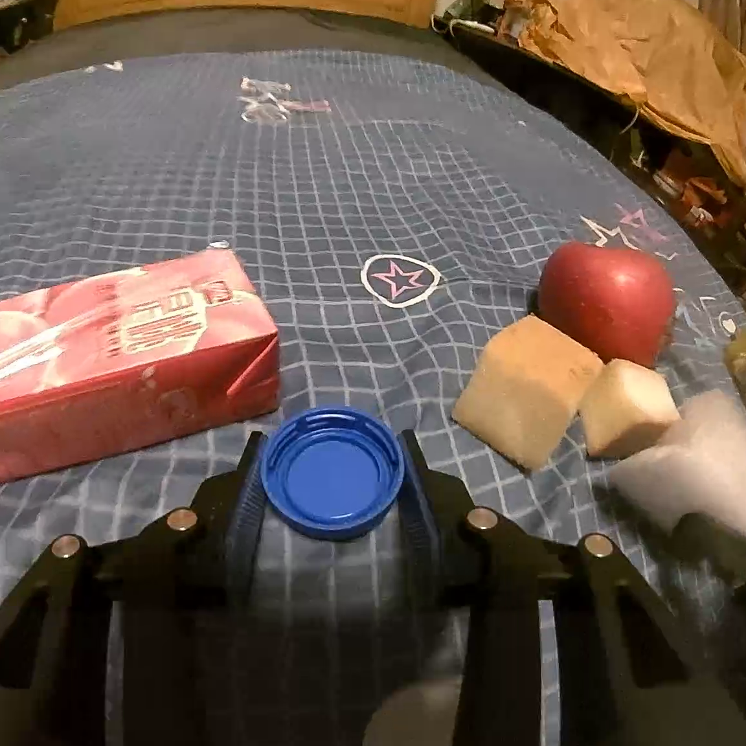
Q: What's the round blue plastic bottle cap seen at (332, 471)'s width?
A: ~4.1cm
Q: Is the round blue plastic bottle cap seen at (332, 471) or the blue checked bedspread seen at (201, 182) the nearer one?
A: the round blue plastic bottle cap
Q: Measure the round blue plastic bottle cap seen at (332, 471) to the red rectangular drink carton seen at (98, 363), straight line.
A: ~7.5cm
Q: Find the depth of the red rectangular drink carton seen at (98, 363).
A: ~9.7cm
